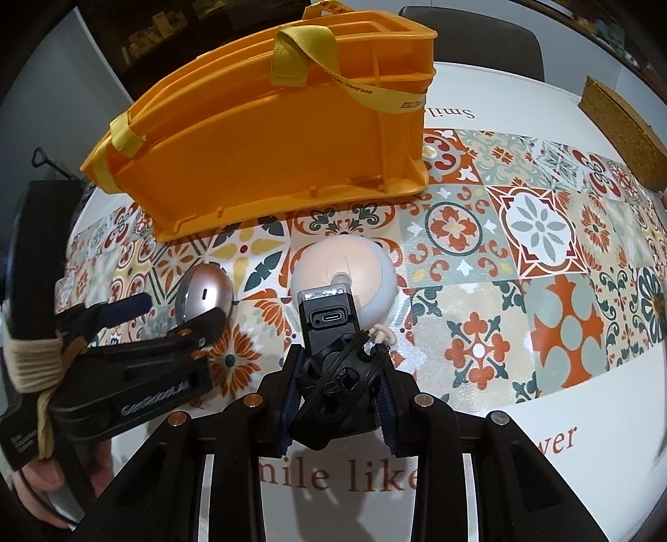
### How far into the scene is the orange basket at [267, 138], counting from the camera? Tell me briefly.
Approximately 15.0 centimetres.

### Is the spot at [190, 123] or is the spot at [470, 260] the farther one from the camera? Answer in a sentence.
The spot at [470, 260], it's more distant.

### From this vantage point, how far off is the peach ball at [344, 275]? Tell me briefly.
Maybe 15.6 centimetres.

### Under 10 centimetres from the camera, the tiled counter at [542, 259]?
Nope

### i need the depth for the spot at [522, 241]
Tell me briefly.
About 17.7 centimetres from the camera.

